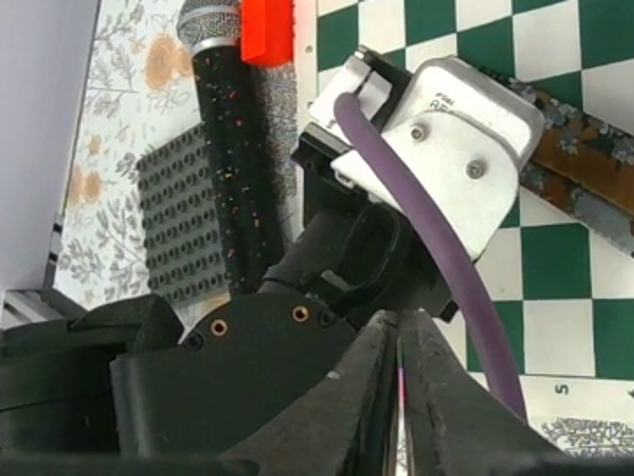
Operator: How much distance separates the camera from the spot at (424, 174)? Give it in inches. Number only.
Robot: 8.8
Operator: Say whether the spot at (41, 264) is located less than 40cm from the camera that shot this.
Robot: No
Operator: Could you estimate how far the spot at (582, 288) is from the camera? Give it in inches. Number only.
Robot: 13.9
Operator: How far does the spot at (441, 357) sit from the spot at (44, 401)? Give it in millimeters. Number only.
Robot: 176
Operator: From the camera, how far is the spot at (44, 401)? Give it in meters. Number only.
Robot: 0.253
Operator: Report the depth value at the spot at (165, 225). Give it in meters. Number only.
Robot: 0.592
